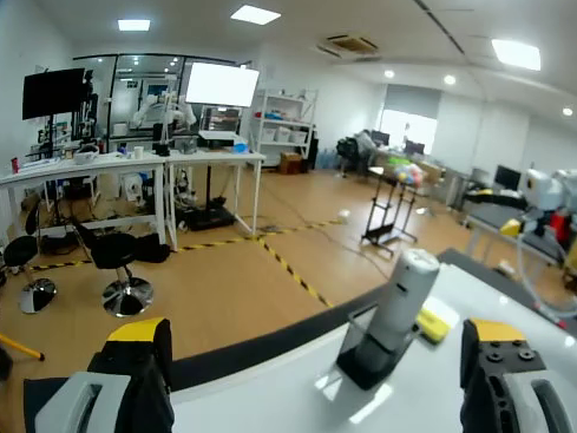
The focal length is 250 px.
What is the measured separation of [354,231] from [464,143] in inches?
127.14

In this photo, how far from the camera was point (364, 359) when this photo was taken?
10.41 inches

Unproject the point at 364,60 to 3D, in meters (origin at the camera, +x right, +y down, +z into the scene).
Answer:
(1.363, -3.017, 3.979)

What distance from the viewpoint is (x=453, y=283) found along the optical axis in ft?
1.736

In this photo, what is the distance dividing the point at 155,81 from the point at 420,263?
584.2 centimetres

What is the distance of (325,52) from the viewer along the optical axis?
4009 millimetres

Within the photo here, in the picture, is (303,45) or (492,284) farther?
(303,45)

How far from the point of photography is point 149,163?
1.474 m

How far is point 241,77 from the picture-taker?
6.250ft

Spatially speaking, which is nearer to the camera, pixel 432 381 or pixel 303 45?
pixel 432 381

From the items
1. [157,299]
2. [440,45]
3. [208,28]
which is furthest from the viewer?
[208,28]

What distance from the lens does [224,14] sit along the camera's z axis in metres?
2.739

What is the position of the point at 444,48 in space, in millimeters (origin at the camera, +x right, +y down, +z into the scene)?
(2105, -2405, 2422)

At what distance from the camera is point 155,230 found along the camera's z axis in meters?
2.088

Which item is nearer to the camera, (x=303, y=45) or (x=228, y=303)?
(x=228, y=303)

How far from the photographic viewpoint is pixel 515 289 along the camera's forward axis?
19.45 inches

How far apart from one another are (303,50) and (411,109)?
2611mm

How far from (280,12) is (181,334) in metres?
3.719

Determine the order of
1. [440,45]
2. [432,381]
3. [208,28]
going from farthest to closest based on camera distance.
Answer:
1. [208,28]
2. [440,45]
3. [432,381]

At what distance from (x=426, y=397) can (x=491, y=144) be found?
15.991 ft

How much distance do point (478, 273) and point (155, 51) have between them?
235.06 inches

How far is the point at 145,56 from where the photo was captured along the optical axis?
3860 millimetres

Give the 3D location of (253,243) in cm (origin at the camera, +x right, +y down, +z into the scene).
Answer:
(-31.0, 23.5, 216.0)
